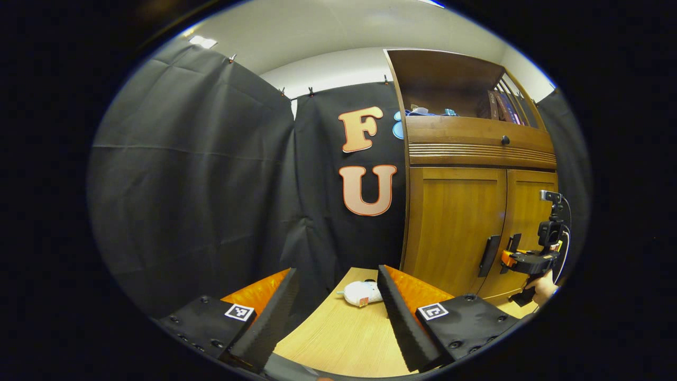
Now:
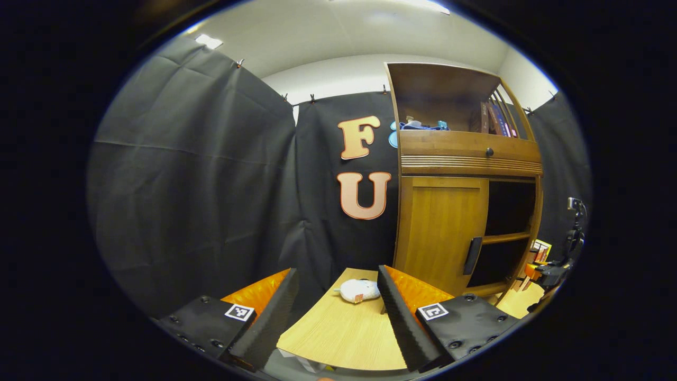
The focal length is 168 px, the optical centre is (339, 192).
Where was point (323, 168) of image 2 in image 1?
[324, 162]
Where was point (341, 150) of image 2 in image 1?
[342, 143]
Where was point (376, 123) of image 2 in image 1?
[379, 113]
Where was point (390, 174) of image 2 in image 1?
[395, 167]
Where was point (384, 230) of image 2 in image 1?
[391, 228]
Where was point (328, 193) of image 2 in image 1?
[330, 189]
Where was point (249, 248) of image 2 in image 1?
[247, 249]
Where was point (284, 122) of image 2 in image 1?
[282, 116]
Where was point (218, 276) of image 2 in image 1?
[214, 279]
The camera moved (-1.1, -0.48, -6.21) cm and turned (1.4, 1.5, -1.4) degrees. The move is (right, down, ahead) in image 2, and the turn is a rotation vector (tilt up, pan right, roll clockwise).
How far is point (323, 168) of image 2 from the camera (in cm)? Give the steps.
Same point in image 1: (324, 162)
Lens distortion: small
Without the rotation = (324, 162) rotated by (-1.4, -1.5, 1.4) degrees = (320, 166)
Shift in x = 320 − 323 = -3 px, too small to triangulate
Estimated depth ≈ 114.7 cm
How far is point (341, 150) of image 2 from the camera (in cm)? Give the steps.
Same point in image 1: (342, 143)
Lens distortion: too large to triangulate
Estimated depth ≈ 109.4 cm
